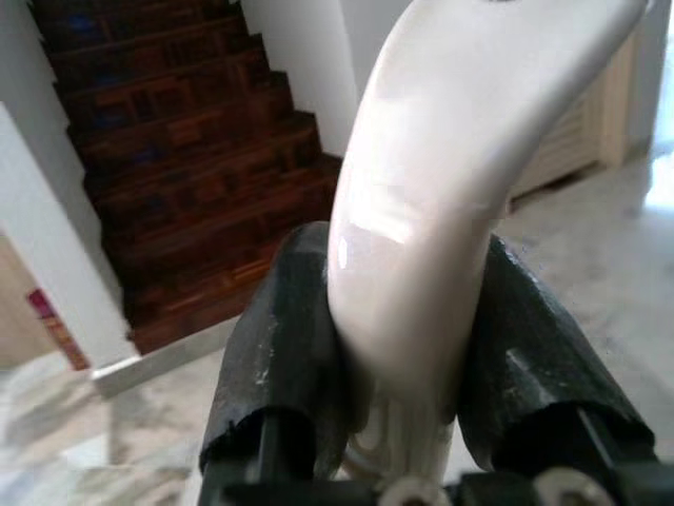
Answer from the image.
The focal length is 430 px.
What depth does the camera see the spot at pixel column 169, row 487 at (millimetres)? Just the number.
942

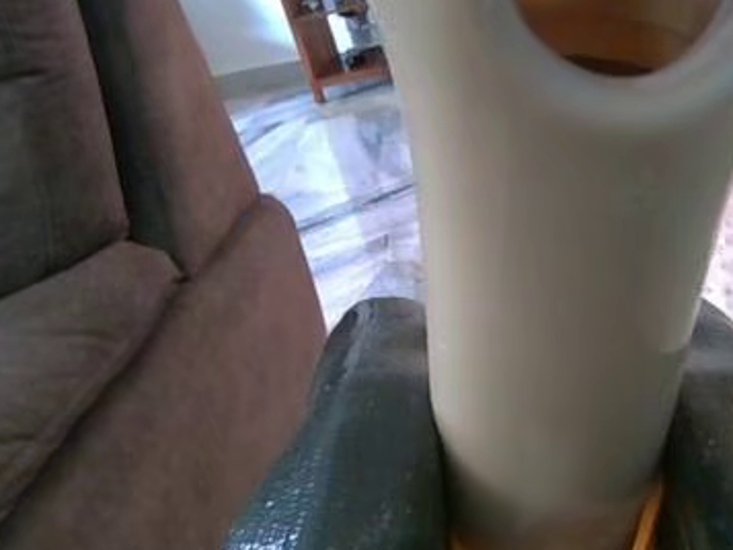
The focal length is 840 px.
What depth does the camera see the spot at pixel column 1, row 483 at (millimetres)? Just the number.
658

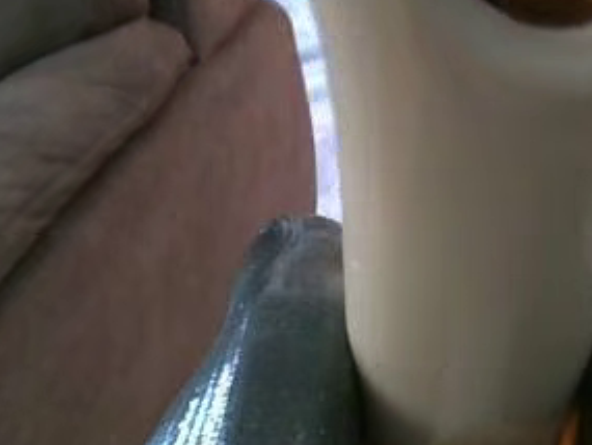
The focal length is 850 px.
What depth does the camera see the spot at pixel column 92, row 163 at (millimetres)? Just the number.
845

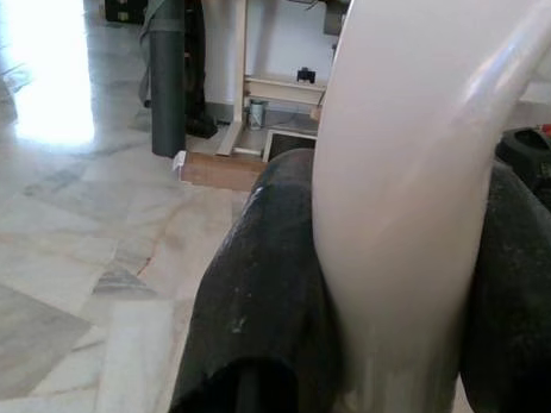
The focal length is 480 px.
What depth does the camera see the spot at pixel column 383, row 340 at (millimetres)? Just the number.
61

